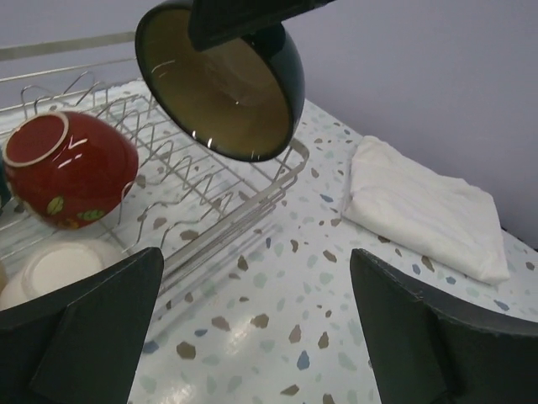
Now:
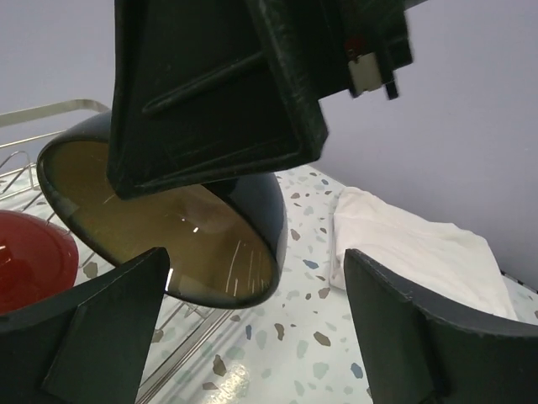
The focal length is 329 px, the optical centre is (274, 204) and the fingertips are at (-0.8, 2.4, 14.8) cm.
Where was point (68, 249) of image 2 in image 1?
[130, 153]
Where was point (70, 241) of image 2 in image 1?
[131, 148]
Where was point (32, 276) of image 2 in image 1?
[105, 166]
